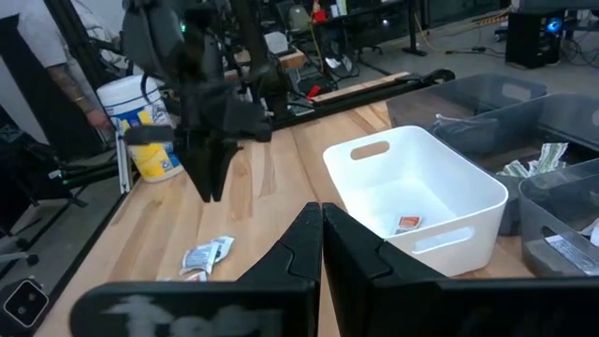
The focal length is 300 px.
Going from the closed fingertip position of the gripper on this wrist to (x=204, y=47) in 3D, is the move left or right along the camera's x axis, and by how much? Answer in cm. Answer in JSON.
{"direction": "left", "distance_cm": 11.7}

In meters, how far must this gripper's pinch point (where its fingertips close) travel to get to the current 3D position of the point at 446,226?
0.185

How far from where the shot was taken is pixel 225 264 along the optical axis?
0.390 meters

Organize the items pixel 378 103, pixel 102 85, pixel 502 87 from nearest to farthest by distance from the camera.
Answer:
pixel 502 87, pixel 102 85, pixel 378 103

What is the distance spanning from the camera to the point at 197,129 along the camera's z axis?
359mm

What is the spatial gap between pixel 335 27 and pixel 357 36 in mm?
444

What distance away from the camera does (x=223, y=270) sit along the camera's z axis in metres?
0.380

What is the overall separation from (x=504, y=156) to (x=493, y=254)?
0.196 meters

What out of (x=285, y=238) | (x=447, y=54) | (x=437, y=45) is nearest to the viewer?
(x=285, y=238)

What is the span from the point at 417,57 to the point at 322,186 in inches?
167.24

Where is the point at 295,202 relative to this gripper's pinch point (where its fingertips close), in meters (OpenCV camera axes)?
(-0.014, 0.038, 0.363)

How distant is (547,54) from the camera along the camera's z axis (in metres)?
2.882

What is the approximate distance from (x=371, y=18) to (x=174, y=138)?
4.714 meters

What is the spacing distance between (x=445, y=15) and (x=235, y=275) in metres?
5.751

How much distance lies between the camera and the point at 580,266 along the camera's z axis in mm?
223

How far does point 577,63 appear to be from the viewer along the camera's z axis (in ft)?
9.101

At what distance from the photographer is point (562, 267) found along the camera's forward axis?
239 millimetres

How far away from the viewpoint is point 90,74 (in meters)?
0.632

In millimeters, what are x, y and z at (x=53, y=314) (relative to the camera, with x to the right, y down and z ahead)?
(-308, 187, 381)

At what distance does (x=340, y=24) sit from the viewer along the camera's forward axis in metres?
4.158

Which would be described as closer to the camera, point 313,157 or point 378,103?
point 313,157

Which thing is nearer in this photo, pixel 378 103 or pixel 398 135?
pixel 398 135

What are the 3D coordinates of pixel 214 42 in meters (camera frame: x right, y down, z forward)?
(-0.100, -0.149, 0.368)

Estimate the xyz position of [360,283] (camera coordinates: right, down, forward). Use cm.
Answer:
(1.3, 2.5, 6.4)

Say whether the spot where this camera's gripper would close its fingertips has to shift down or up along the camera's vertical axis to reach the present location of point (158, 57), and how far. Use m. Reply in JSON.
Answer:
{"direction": "up", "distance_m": 0.123}

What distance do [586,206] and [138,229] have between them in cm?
59.3

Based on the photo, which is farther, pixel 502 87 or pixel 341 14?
pixel 341 14
